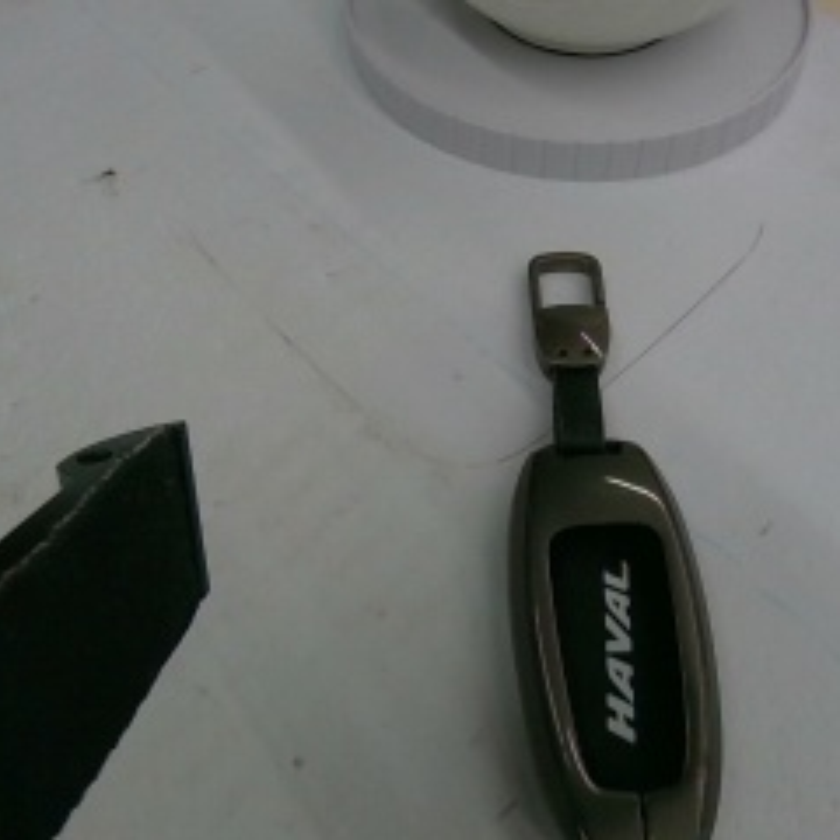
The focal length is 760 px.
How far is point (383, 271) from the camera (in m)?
0.225
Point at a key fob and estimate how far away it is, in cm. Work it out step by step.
Position in the image: (610, 635)
Endpoints: (513, 563), (686, 538)
Span in the image = √((686 − 513)² + (563 − 538)²) = 175 px
Real span ≈ 3.8 cm
Distance from the camera = focal length × real span / span in the image = 760 × 3.8 / 175 = 16.5 cm
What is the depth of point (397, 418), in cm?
20.0
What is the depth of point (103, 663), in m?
0.072
